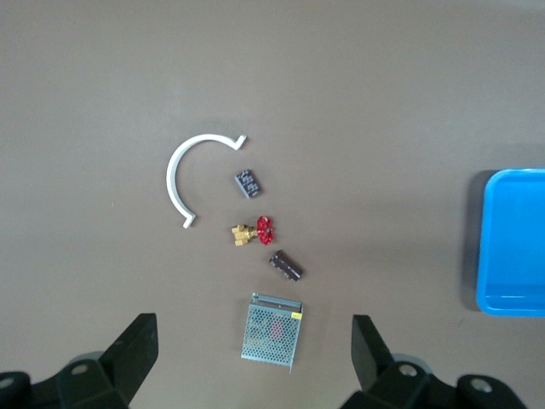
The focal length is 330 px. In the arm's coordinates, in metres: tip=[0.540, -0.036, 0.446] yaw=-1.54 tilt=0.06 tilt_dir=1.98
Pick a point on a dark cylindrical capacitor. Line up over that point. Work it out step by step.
Dark cylindrical capacitor: at (285, 266)
Where the gripper would land: (284, 214)
Error right in the image ≈ 0.003 m
Error up in the image ≈ -0.094 m
Image right, in the arm's axes = (cos(yaw), sin(yaw)) = (cos(-1.54), sin(-1.54)) = (0.031, -1.000)
Image up, in the arm's axes = (-sin(yaw), cos(yaw)) = (1.000, 0.031)
Move = error right × image right + error up × image up = 0.003 × (0.031, -1.000) + (-0.094) × (1.000, 0.031) = (-0.094, -0.006) m
Goal = tip + move = (0.540, -0.036) + (-0.094, -0.006) = (0.446, -0.042) m
Distance to move = √((-0.094)² + (-0.006)²) = 0.094 m
Lined up before moving (within 0.02 m)? 0.094 ≥ 0.02, so no
